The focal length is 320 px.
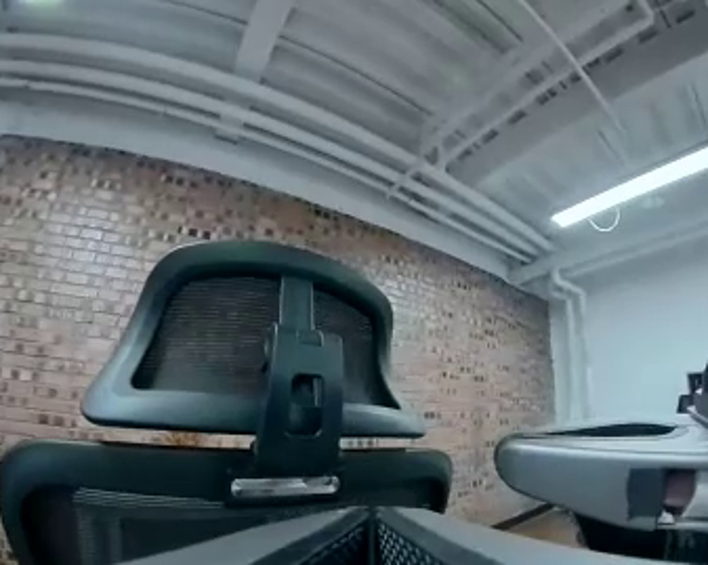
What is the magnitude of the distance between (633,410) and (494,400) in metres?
1.352

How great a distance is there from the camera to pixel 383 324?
388 mm

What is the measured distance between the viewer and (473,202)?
7.284 feet

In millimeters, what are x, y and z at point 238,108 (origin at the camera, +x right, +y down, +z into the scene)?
(-592, -923, 1581)

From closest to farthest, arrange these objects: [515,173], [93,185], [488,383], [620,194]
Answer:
[93,185]
[620,194]
[515,173]
[488,383]

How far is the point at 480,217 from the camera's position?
2.363 metres

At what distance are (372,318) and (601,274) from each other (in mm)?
3372

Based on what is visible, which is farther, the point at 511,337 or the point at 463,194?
the point at 511,337

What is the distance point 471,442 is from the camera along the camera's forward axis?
2.117 metres

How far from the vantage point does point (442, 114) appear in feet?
6.425

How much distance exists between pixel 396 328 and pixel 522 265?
66.54 inches

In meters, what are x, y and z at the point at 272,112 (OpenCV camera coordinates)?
(-0.507, -1.077, 1.935)

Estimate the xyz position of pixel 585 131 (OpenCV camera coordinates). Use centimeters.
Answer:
(137.8, -100.2, 166.6)

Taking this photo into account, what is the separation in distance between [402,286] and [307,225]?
30.28 inches

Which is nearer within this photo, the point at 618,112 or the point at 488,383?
the point at 618,112

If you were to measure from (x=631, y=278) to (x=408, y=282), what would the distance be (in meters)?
2.217

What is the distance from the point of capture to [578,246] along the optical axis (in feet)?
8.143

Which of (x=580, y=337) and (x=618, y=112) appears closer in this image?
(x=618, y=112)

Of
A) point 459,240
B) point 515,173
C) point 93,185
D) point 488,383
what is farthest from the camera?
point 459,240

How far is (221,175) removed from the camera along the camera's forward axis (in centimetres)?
184.0

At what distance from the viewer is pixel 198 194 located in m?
1.732

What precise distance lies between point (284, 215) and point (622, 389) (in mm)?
3168

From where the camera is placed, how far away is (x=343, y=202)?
220.9 centimetres
